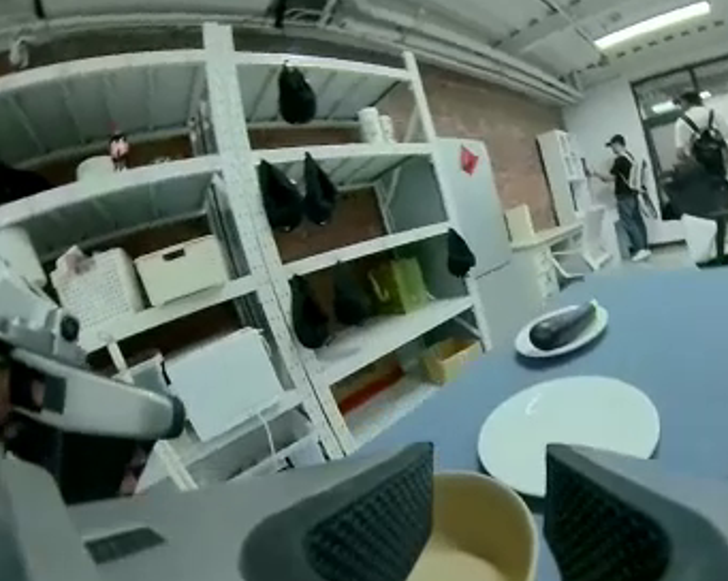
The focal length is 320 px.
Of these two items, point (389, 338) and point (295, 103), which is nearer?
point (295, 103)

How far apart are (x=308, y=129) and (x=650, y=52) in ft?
15.705

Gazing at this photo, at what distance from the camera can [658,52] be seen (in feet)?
8.237

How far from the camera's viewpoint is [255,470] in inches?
38.56

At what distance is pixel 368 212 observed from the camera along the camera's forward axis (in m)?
2.127

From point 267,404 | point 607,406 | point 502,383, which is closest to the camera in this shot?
point 607,406

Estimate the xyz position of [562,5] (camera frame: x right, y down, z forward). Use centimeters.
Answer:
(158.2, -273.9, 198.9)

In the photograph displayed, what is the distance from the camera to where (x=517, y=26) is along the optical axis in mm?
2404

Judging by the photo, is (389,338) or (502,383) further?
(389,338)

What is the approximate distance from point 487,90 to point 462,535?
12.200ft

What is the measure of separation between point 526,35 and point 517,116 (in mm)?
934

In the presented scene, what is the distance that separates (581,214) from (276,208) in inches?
144.05

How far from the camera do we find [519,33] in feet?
8.051

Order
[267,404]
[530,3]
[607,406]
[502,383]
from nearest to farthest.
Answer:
[607,406]
[502,383]
[267,404]
[530,3]

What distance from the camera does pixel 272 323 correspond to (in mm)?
1143

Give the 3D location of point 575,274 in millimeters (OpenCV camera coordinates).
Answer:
(1680, -127, 2202)

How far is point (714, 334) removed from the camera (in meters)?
0.217

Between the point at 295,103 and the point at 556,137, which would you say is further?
the point at 556,137

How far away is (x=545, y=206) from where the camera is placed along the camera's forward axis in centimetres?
326.7

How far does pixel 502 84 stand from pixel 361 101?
2.239m

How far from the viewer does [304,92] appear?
1.182m

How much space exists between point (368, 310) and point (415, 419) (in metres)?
0.957

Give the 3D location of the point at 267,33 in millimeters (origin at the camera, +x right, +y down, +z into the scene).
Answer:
(-707, -1531, 1764)
